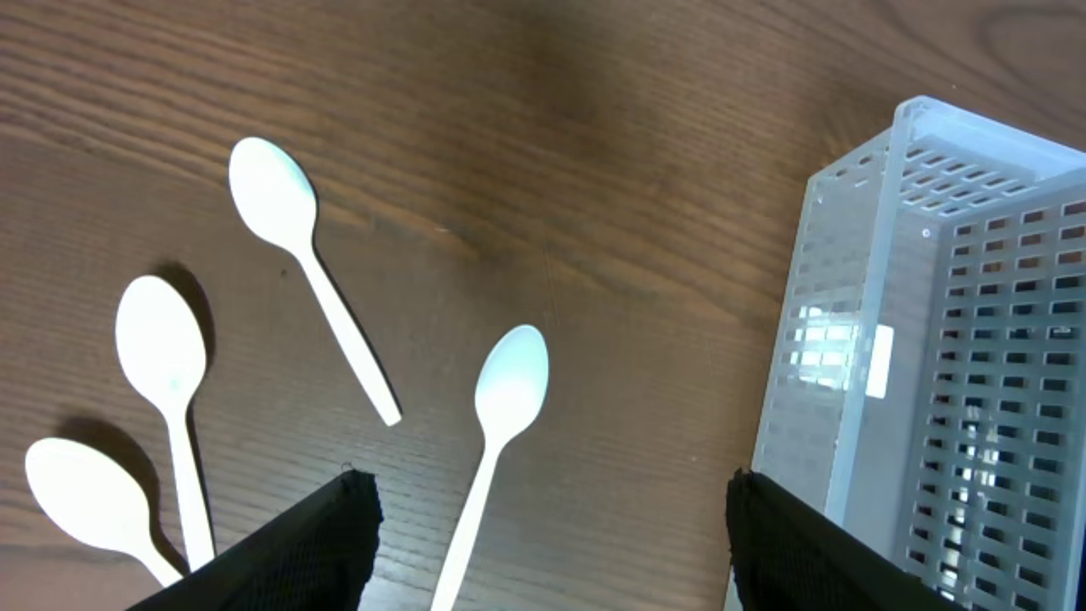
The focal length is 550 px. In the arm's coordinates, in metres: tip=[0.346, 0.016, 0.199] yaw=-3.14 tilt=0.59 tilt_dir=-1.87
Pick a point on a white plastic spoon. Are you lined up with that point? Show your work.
White plastic spoon: pixel (511, 389)
Spot straight below the gripper: (469, 405)
Gap right in the image ≈ 0.022 m
Gap up in the image ≈ 0.009 m
Image right, in the arm's axes = (cos(yaw), sin(yaw)) = (cos(-3.14), sin(-3.14)) = (-1.000, -0.002)
Image up, in the arm's axes = (-sin(yaw), cos(yaw)) = (0.002, -1.000)
Move = gap right × image right + gap up × image up = 0.022 × (-1.000, -0.002) + 0.009 × (0.002, -1.000) = (-0.022, -0.009) m
New position = tip + move = (0.346, 0.016) + (-0.022, -0.009) = (0.324, 0.007) m
Length of the move = √((-0.022)² + (-0.009)²) = 0.024 m
Lined up (within 0.02 m)? 0.024 ≥ 0.02, so no
